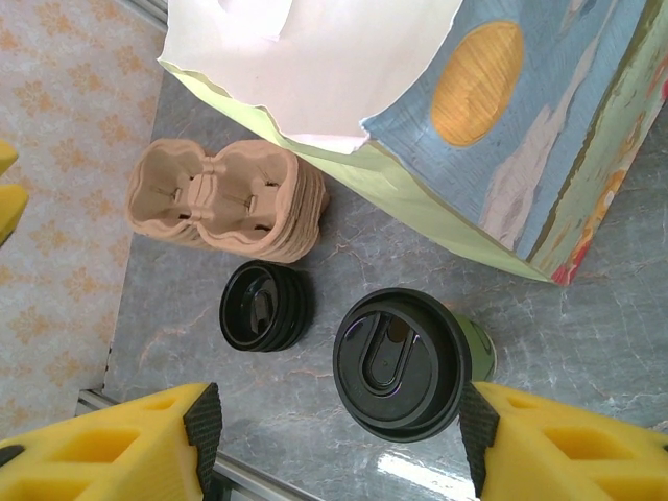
Teleop here, how wide is the black lid at [402, 357] so I can set the jaws?
a) 84 millimeters
b) 162 millimeters

a)

